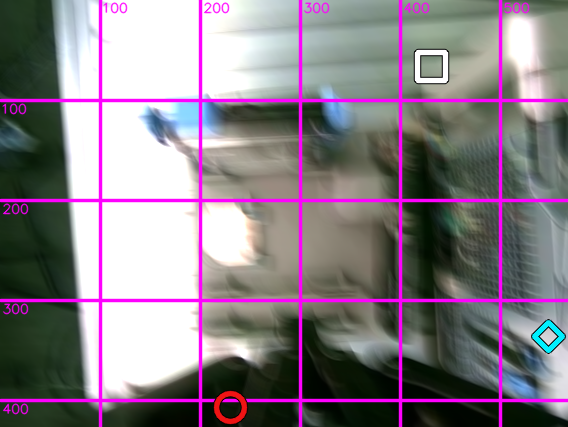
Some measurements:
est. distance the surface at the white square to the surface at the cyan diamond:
26.8 cm
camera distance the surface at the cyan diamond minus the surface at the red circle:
10.5 cm
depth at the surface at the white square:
35.2 cm
